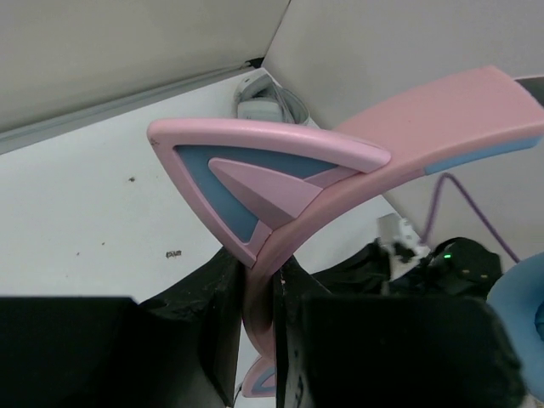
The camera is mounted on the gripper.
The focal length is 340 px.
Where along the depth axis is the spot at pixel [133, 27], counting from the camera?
Roughly 0.605 metres from the viewpoint.
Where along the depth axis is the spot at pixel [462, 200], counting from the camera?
Roughly 0.790 metres from the viewpoint.
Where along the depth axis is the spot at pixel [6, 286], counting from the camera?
Roughly 0.481 metres from the viewpoint.
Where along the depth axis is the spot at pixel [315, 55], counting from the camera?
Roughly 0.873 metres from the viewpoint.
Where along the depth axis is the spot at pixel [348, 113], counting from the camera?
Roughly 0.889 metres from the viewpoint.
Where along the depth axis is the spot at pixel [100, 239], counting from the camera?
Roughly 0.566 metres from the viewpoint.
